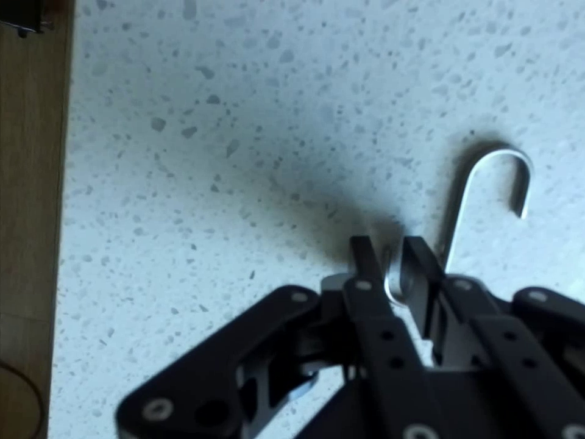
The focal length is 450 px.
**Question:** For my depth test, please say which of point column 500, row 309 and point column 353, row 80 is the farther object.
**Answer:** point column 353, row 80

**Question:** Estimate the camera's range to point column 373, row 26. Use inches. Leave out the unit.
**Answer:** 5.5

**Question:** How far is point column 187, row 185 from me, looking through this camera in inches? Leave out the unit.
**Answer:** 6.4

